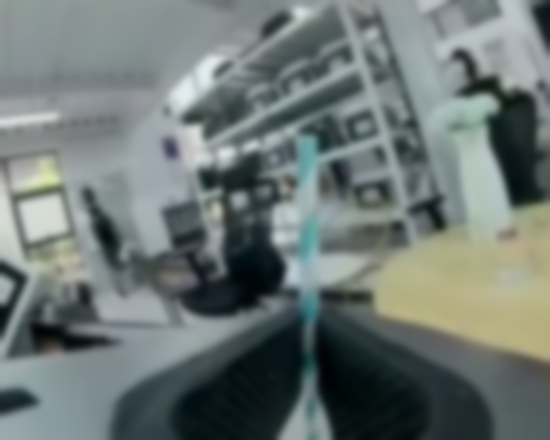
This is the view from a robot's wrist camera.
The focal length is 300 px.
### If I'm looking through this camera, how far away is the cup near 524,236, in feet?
1.1 feet.

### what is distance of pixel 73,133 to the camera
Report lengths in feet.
15.1 feet.

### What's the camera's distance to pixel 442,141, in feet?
5.4 feet.

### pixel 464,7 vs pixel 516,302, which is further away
Pixel 464,7.

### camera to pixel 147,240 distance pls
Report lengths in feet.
17.4 feet.

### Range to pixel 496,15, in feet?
14.0 feet.

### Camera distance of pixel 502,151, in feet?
3.8 feet.

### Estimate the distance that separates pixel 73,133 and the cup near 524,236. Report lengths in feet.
19.3 feet.

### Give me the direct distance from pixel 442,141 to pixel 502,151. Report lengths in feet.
1.7 feet.

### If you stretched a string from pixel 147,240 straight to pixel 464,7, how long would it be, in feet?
26.0 feet.

